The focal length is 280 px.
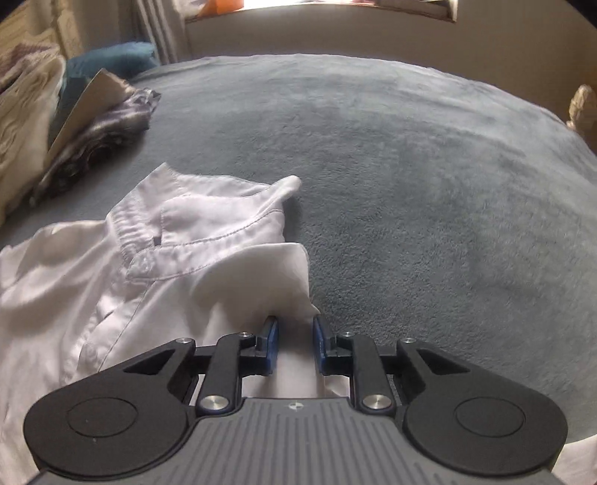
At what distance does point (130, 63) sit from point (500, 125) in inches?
38.77

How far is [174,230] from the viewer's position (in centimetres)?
19.8

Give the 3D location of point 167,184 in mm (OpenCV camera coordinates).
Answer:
(-124, -70, 240)

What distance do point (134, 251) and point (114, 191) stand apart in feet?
0.437

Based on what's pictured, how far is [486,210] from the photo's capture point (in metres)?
0.206

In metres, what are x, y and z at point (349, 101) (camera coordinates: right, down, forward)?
(0.072, -0.222, 0.349)

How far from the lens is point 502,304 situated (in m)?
0.154

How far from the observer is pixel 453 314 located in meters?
0.155

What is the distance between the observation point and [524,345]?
134mm

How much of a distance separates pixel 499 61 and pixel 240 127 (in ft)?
4.009

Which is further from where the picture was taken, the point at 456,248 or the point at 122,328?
the point at 456,248

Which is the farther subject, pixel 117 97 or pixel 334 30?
pixel 334 30

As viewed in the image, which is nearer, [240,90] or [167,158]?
[167,158]

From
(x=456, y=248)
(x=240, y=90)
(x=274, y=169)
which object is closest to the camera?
(x=456, y=248)

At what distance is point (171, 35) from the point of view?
1035mm

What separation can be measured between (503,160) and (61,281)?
1.547 ft

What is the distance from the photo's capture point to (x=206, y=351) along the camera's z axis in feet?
0.293

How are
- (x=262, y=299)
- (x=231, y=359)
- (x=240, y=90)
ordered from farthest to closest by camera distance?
(x=240, y=90), (x=262, y=299), (x=231, y=359)

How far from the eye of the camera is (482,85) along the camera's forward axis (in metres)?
0.425

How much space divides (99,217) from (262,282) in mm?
222

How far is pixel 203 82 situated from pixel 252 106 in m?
0.240

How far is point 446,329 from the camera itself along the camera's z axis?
15.0 cm

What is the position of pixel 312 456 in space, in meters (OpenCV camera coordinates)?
(0.003, 0.036, 0.042)
